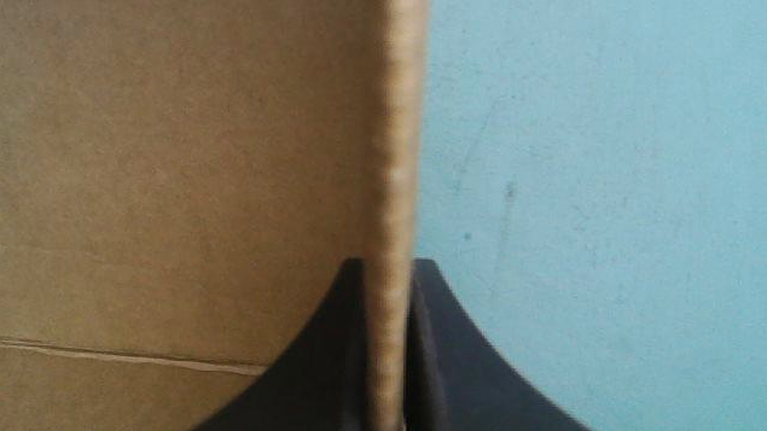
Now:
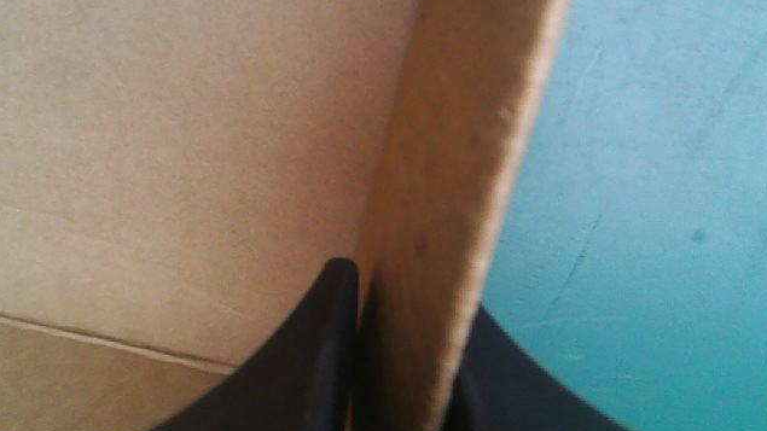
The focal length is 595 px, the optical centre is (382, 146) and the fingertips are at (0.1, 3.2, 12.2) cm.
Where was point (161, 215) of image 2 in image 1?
[175, 235]
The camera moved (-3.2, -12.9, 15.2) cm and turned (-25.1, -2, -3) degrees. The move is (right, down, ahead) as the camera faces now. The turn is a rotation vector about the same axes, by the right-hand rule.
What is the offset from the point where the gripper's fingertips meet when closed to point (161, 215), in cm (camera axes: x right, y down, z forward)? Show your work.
Same point in image 1: (175, 235)
Lens distortion: small
With the camera's turn undone = (175, 235) rotated by (25.1, 2, 3) degrees = (194, -42)
Parallax in y = -42 - 215 = -257 px
Pixels from centre = -42 - 146 = -188 px
Depth = (focal length × move down - pixels from centre × move ahead) / parallax = (595 × (-12.9) - (-188) × 15.2) / (-257) = (-7675.5 - (-2857.6)) / (-257) = -4817.9 / (-257) = 18.7 cm
Right of the camera = (x - centre x) × depth / focal length = (161 - 382) × 18.7 / 595 = -6.9 cm
Down from the camera = (y - centre y) × depth / focal length = (215 - 146) × 18.7 / 595 = 2.2 cm
From the fingertips = (right, down, depth) - fingertips = (-6.9, 2.2, 18.7) - (0.1, 3.2, 12.2) = (-7.0, -1.0, 6.5) cm
Between the fingers? no
